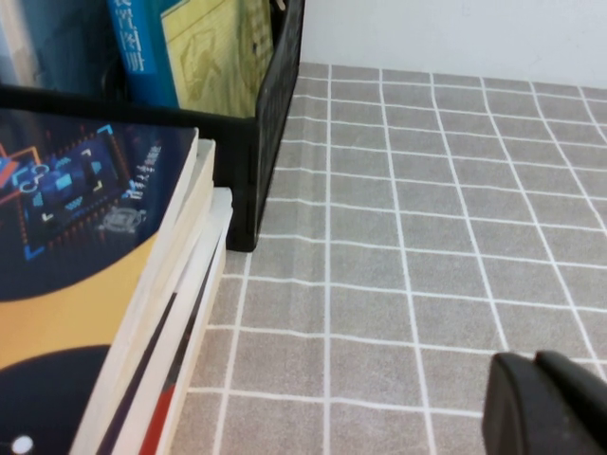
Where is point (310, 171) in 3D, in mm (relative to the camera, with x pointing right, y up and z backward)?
(7, 53, -434)

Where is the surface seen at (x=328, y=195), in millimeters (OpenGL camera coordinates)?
(19, 33, -414)

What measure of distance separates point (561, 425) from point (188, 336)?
190mm

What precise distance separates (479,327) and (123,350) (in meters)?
0.221

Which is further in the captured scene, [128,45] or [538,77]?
[538,77]

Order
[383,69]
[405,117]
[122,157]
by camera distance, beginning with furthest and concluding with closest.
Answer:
1. [383,69]
2. [405,117]
3. [122,157]

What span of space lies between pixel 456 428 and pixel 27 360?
0.655ft

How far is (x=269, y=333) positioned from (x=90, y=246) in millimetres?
128

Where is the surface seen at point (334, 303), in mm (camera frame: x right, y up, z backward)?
(19, -37, -334)

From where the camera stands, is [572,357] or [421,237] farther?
[421,237]

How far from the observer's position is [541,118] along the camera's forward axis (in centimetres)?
54.0

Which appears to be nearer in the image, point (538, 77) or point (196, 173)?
point (196, 173)

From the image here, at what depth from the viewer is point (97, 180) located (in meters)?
0.235

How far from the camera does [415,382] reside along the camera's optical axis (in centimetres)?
30.0

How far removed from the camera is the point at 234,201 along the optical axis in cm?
33.1

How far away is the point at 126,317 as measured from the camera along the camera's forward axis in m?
0.188

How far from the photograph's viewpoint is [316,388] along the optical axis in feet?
0.950

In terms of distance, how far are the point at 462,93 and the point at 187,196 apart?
39.0 cm

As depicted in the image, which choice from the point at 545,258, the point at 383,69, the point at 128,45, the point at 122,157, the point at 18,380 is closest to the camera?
the point at 18,380

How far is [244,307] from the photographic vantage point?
323 mm

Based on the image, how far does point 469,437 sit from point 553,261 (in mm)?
160

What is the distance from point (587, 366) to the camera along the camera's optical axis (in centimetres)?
32.2

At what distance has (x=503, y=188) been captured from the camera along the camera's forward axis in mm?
446
